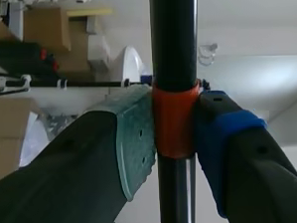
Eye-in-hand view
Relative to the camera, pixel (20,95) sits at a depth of 2.16m.
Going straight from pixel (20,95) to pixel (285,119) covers 1.68m.
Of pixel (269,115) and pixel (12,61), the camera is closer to pixel (12,61).
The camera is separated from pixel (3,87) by 1.73m.
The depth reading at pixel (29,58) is 2.16m.
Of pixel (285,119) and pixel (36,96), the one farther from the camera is pixel (285,119).
